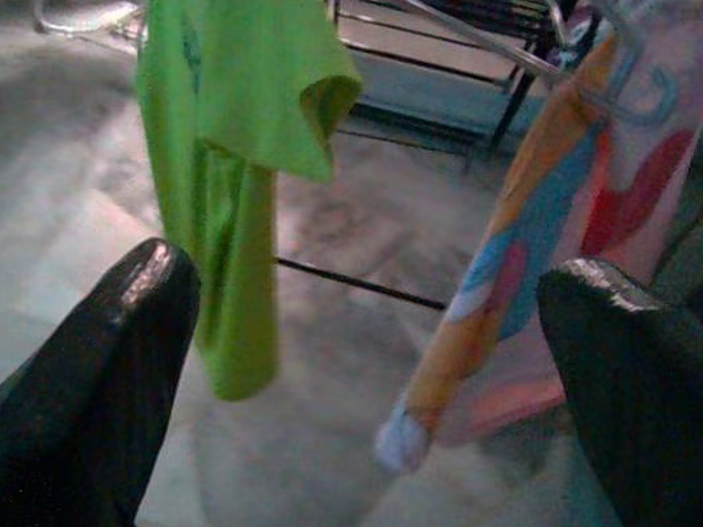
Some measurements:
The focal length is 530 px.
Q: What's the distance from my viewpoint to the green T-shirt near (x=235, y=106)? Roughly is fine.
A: Depth: 38 cm.
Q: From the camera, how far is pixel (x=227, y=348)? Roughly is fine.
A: 58 cm from the camera.
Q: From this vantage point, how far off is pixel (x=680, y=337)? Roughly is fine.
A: Depth: 7 cm.
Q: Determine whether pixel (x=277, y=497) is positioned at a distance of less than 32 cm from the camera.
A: no
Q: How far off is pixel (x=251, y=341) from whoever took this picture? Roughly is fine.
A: That's 58 cm.
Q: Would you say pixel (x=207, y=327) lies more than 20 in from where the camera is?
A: yes
